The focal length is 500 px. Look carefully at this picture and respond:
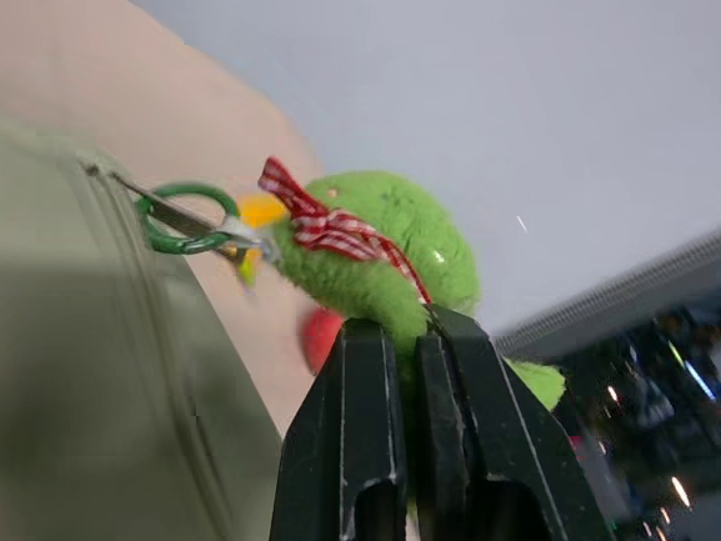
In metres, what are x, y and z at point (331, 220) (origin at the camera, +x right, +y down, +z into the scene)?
(-0.006, -0.010, 0.096)

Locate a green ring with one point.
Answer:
[183,220]

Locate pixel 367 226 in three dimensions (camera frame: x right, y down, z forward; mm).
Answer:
(1, -9, 97)

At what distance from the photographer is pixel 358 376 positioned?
6.9 cm

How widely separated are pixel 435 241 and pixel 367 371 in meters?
0.044

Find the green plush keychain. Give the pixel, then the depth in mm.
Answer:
[381,244], 95 mm

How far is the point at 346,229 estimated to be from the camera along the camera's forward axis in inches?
3.76

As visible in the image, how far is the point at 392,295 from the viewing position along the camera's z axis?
0.086 meters

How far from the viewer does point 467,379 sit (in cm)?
6.9

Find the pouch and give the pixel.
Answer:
(70, 352)

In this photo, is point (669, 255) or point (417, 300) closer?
point (417, 300)

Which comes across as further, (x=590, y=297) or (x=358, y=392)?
(x=590, y=297)

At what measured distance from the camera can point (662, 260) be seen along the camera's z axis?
71.8cm

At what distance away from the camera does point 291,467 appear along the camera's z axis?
62 millimetres

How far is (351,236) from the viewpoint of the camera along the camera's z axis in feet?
0.310

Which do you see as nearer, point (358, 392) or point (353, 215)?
point (358, 392)

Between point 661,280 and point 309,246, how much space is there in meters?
0.763

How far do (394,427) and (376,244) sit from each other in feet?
0.135

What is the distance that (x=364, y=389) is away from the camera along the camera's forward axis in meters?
0.067
